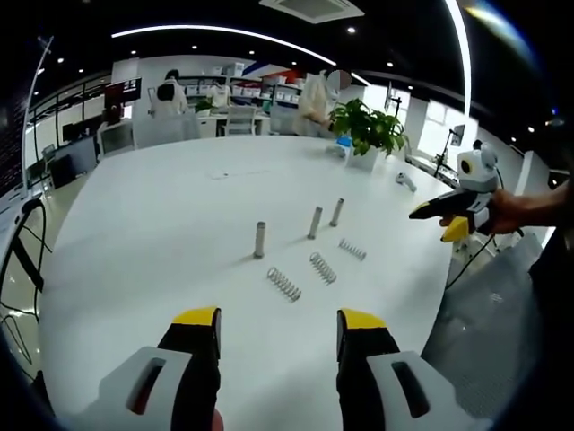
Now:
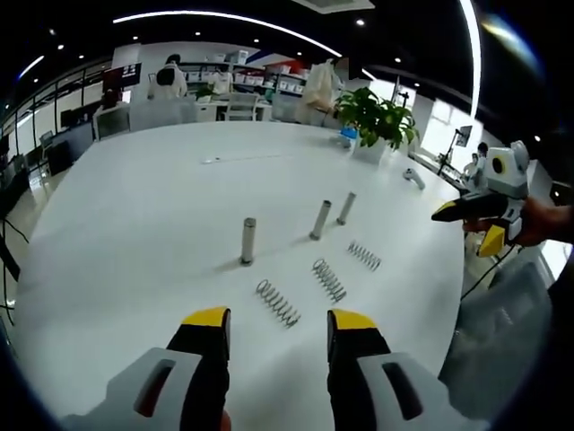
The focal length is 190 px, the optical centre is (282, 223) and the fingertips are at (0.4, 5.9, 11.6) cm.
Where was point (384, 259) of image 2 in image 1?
[369, 252]
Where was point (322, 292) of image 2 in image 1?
[318, 276]
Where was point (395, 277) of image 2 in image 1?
[381, 267]
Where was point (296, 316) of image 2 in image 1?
[298, 292]
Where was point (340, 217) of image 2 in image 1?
[332, 221]
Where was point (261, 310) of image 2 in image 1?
[271, 290]
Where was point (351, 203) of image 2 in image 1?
[340, 207]
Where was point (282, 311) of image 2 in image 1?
[287, 290]
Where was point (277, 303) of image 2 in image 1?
[283, 284]
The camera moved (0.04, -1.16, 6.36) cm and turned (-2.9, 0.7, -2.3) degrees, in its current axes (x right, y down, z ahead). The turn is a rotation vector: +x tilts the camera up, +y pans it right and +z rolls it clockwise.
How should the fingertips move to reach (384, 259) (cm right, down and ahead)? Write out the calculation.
In image 1: (369, 252)
Lens distortion: too large to triangulate
Estimated depth ≈ 25.5 cm
Right of the camera ≈ 15.5 cm
Down from the camera ≈ 5.3 cm
From the fingertips = (right, down, depth) - fingertips = (15.5, 5.3, 25.5) - (0.4, 5.9, 11.6) = (15.1, -0.6, 13.9) cm
Would the fingertips close on that exact spot? no
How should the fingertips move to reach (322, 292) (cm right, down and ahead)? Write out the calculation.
In image 1: (318, 276)
Lens distortion: too large to triangulate
Estimated depth ≈ 19.4 cm
Right of the camera ≈ 4.4 cm
Down from the camera ≈ 7.4 cm
From the fingertips = (right, down, depth) - fingertips = (4.4, 7.4, 19.4) - (0.4, 5.9, 11.6) = (4.0, 1.5, 7.8) cm
Would the fingertips close on that exact spot? no
